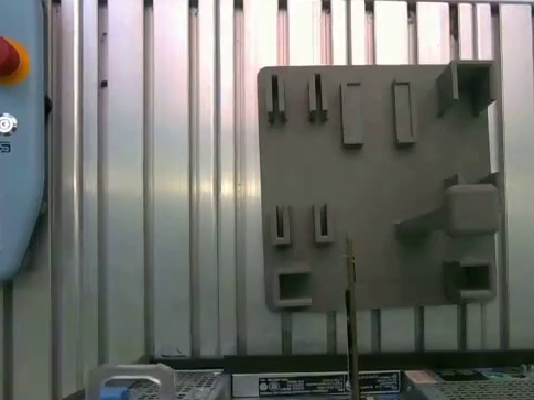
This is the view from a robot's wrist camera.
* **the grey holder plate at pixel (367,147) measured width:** 197 mm
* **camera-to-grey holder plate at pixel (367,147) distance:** 385 mm
